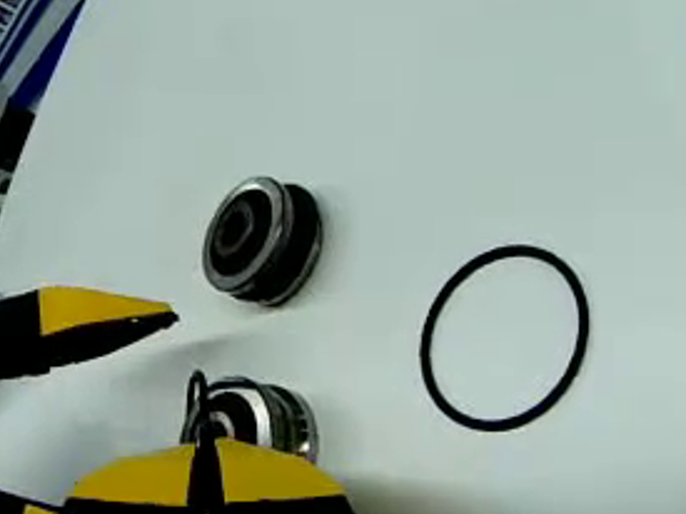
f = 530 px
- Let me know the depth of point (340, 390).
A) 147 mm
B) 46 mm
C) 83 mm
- A) 147 mm
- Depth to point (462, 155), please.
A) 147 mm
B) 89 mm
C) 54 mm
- A) 147 mm
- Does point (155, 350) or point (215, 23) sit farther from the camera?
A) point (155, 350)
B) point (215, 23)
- B) point (215, 23)
